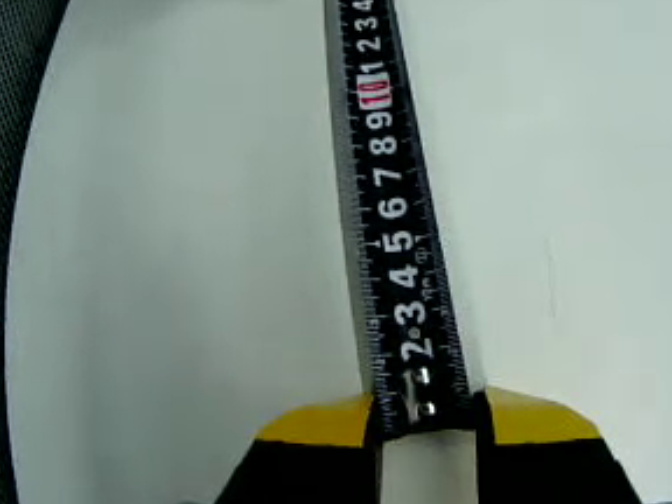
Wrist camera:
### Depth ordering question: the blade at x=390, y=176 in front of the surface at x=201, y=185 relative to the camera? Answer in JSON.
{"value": true}

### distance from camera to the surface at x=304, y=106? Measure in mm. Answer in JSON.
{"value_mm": 166}

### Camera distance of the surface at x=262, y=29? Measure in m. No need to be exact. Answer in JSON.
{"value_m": 0.18}

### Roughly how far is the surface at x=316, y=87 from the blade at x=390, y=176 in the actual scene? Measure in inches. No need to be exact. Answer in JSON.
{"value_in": 2}

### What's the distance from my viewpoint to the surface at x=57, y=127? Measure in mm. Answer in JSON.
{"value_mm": 187}

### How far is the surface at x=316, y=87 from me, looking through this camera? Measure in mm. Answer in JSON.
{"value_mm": 168}

